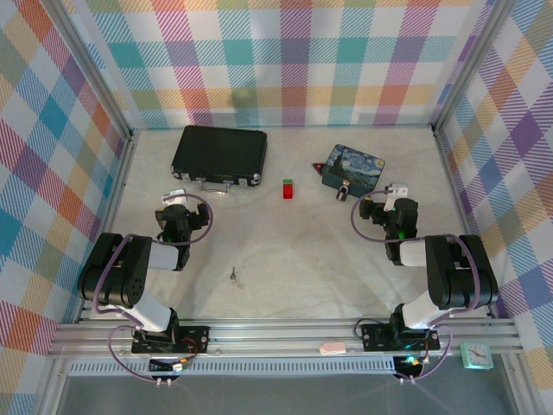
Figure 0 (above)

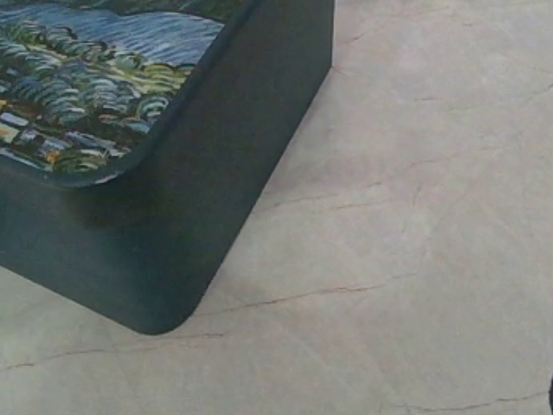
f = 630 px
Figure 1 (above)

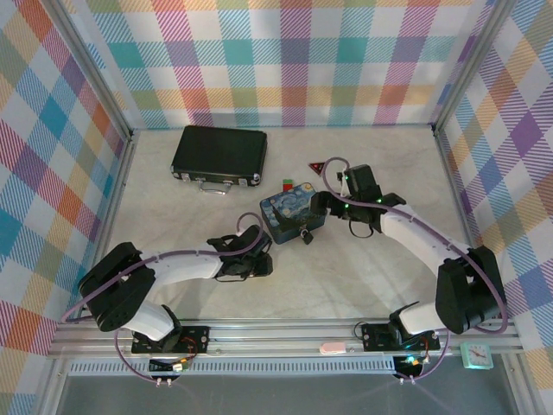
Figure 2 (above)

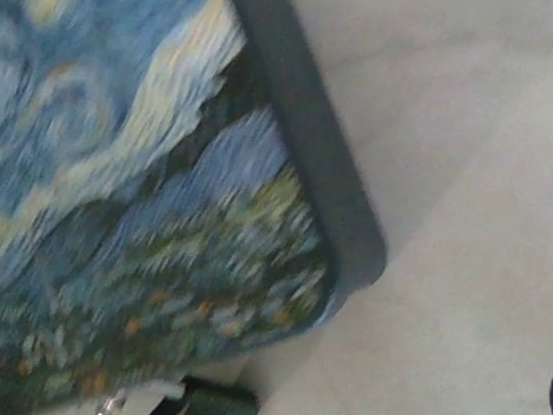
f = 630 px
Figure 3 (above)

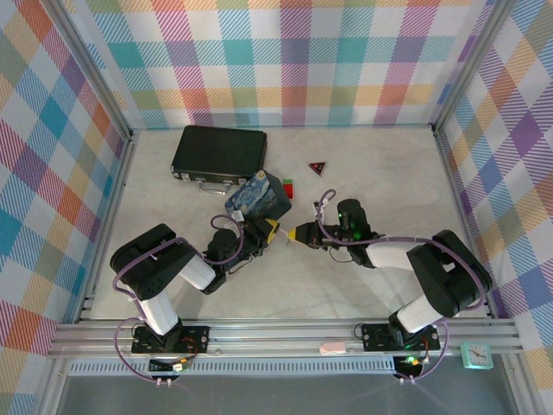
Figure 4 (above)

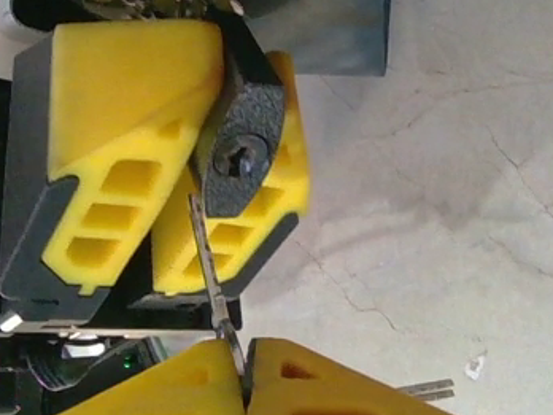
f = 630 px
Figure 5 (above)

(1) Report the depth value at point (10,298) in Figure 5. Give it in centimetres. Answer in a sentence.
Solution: The photo places point (10,298) in Figure 5 at a depth of 13.7 centimetres.
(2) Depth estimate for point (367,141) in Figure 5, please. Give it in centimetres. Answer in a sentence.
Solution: From the lens, point (367,141) in Figure 5 is about 23.9 centimetres away.
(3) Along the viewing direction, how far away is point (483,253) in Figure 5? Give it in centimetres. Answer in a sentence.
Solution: Seen from the camera, point (483,253) in Figure 5 lies at a depth of 18.9 centimetres.
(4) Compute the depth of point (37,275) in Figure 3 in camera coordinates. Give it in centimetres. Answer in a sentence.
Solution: The estimated depth of point (37,275) in Figure 3 from the camera is 16.1 centimetres.
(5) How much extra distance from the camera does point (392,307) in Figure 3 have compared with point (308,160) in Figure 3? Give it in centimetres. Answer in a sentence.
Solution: Taking point (308,160) in Figure 3 as the reference, point (392,307) in Figure 3 is farther away by 6.3 centimetres.
